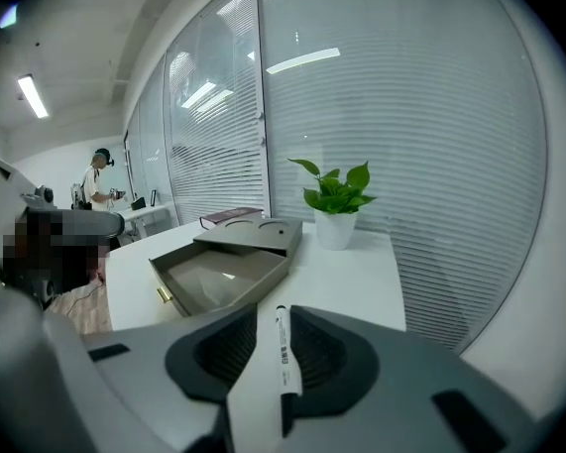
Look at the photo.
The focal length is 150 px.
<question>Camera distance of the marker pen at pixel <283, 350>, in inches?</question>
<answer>5.1in</answer>
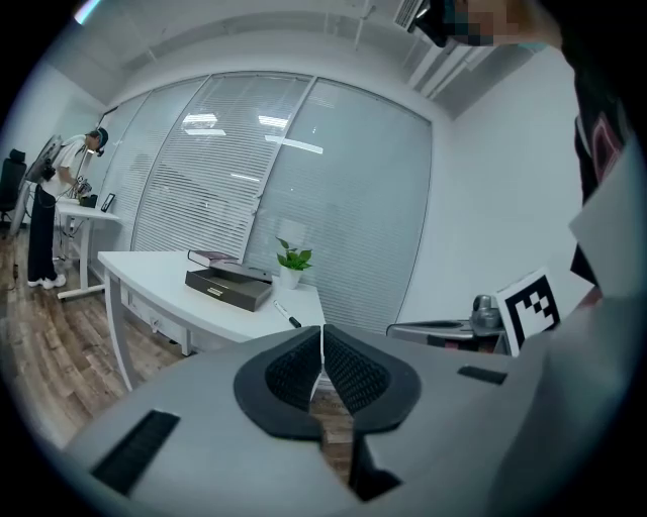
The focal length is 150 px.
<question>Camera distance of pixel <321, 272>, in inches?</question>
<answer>35.4in</answer>
